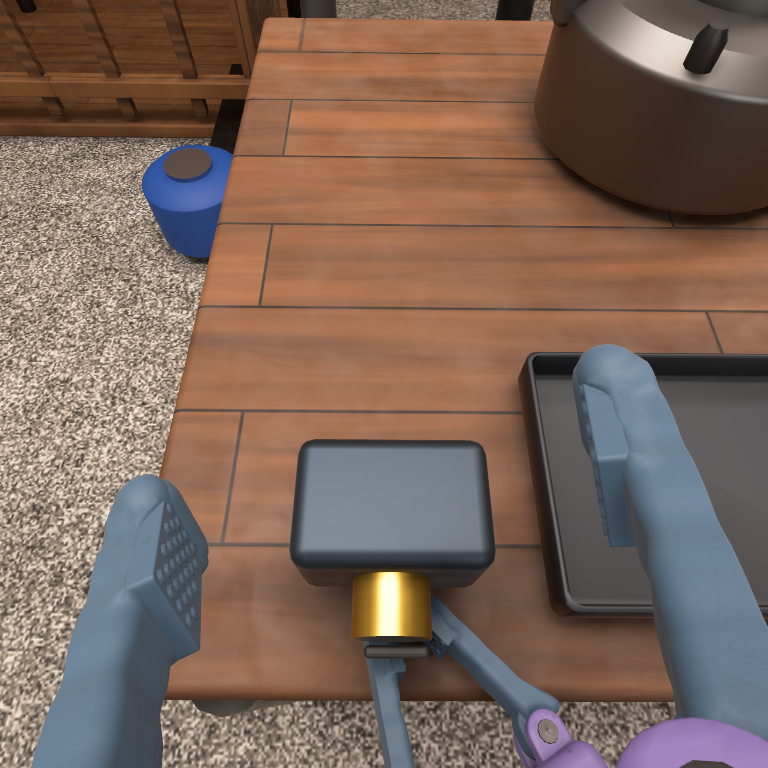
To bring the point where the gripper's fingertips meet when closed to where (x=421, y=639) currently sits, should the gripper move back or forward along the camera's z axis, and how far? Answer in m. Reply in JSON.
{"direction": "forward", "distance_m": 0.095}

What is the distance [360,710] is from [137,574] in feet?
3.262

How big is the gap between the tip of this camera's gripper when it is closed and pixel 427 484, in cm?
10.4

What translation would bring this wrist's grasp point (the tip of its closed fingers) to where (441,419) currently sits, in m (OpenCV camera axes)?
(0.041, 0.005, 0.221)

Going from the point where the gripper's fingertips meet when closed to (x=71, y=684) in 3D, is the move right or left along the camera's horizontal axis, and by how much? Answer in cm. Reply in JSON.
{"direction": "left", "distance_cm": 4.9}

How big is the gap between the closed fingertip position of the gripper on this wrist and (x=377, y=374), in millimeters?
240

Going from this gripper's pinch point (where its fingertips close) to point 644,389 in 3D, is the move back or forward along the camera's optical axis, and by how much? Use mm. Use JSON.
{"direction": "back", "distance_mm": 27}

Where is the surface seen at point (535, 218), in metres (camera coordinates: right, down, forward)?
(0.132, -0.144, 0.453)

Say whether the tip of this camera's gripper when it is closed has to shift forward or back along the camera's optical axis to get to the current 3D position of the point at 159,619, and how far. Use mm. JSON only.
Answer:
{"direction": "back", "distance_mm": 32}

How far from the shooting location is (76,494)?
1124 mm

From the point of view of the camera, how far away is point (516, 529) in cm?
31.8

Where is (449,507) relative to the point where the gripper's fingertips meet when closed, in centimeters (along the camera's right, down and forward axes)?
(3.0, 3.5, 9.4)

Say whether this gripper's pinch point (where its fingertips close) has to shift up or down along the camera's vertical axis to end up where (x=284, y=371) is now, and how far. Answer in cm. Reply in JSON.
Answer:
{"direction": "up", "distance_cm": 2.8}

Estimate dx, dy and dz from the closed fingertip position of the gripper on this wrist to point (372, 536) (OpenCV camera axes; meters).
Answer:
(-0.003, 0.046, 0.087)

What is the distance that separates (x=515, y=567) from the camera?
307 mm

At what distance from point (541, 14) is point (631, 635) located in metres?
2.566

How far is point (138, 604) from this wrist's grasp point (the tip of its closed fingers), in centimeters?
6.2

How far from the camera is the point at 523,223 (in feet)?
1.477

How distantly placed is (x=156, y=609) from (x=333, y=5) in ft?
5.048

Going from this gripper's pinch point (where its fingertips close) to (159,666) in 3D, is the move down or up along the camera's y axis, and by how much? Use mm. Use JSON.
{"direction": "down", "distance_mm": 34}
